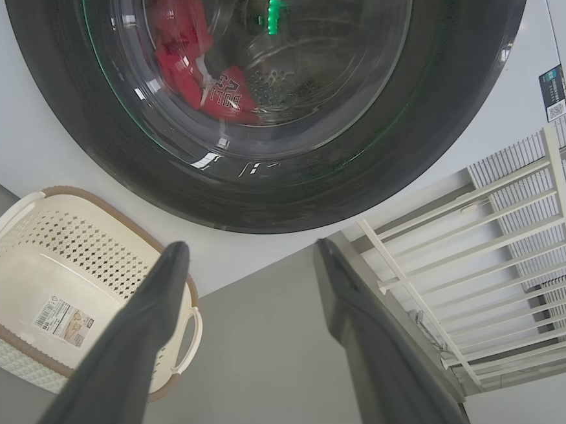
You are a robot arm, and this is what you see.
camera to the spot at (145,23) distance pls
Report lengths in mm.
Approx. 393 mm
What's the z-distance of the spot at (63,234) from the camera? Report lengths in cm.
Approx. 46.8 cm
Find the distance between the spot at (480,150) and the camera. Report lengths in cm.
Approx. 42.5 cm
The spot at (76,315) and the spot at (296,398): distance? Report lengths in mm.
Approx. 652 mm
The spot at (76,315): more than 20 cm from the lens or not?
Yes
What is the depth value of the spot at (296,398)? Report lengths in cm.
Approx. 86.9 cm
